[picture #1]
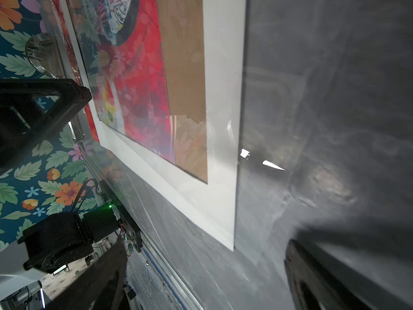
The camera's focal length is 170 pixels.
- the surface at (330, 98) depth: 6.5cm
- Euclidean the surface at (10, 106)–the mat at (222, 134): 18.3cm
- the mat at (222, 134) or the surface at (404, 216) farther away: The mat at (222, 134)
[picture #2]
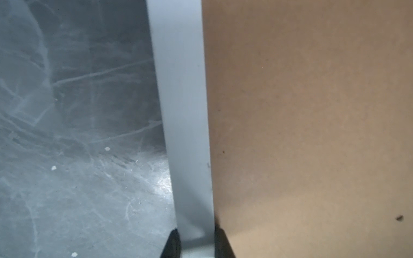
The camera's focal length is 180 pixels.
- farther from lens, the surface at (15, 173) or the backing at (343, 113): The surface at (15, 173)
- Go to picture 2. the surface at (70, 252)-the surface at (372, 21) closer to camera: The surface at (372, 21)
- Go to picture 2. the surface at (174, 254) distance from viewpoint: 7.0cm
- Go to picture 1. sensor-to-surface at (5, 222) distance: 52.1cm
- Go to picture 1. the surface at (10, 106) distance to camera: 14.6cm
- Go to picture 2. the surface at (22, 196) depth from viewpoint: 12.4cm
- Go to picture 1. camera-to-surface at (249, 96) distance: 8.7cm
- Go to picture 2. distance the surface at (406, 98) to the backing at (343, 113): 3.3cm
